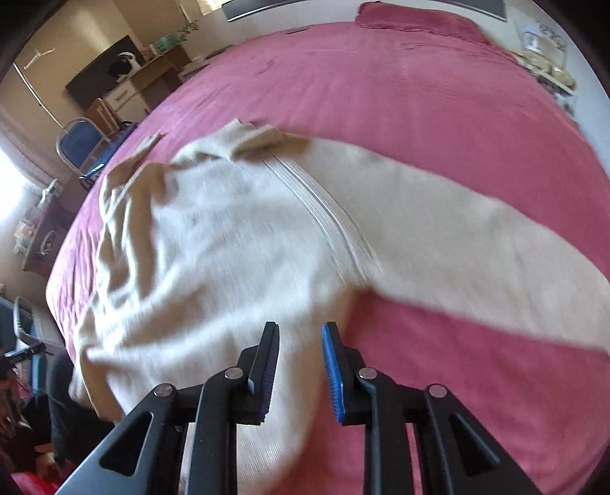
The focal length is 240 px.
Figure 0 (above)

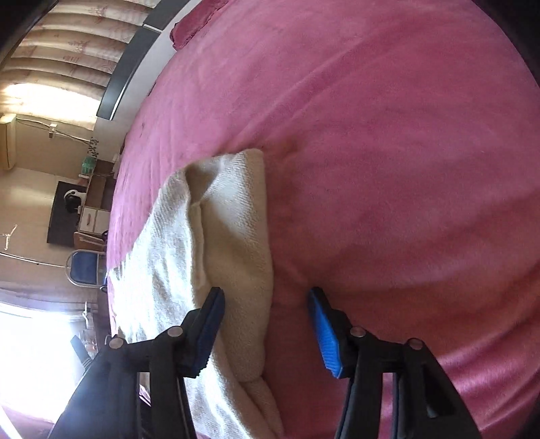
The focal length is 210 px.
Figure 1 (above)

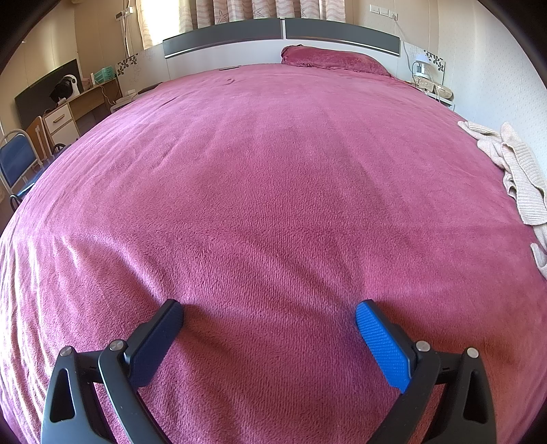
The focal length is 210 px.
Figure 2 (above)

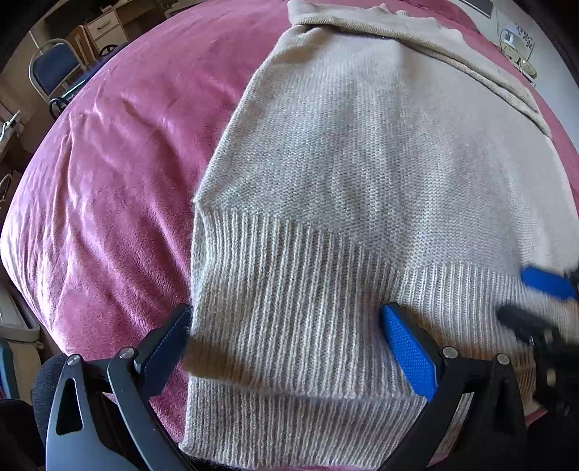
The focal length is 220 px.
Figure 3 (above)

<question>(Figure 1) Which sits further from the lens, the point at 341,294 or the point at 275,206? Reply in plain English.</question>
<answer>Farther: the point at 275,206</answer>
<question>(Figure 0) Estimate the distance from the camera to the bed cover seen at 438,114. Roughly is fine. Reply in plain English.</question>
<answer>Depth: 22 cm.</answer>
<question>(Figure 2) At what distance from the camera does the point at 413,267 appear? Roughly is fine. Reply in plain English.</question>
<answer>Roughly 11 cm.</answer>
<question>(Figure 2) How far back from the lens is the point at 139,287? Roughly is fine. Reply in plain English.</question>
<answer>Around 11 cm.</answer>
